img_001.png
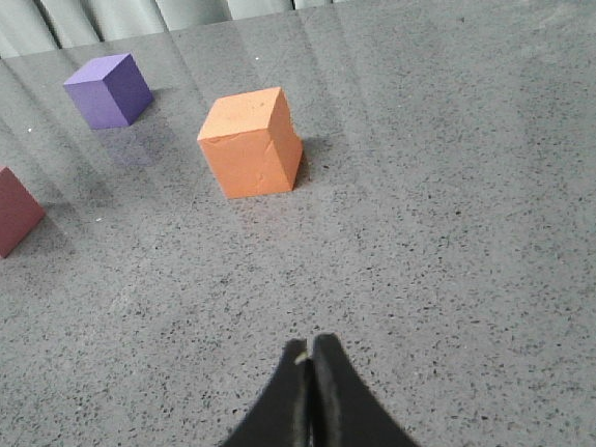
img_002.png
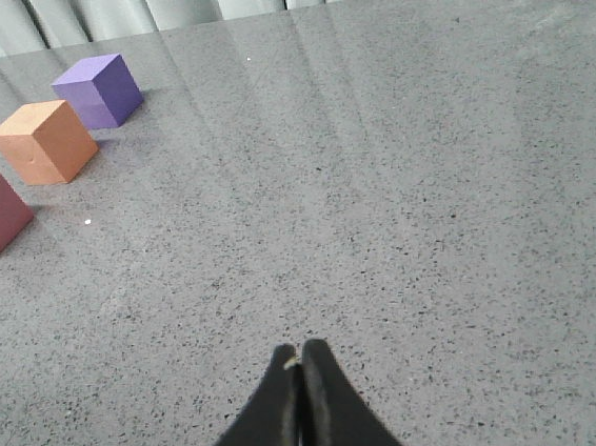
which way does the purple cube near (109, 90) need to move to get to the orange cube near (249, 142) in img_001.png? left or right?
Right.

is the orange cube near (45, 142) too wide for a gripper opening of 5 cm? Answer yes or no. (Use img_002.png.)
Yes.

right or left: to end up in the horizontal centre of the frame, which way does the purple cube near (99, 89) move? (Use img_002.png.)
Right.

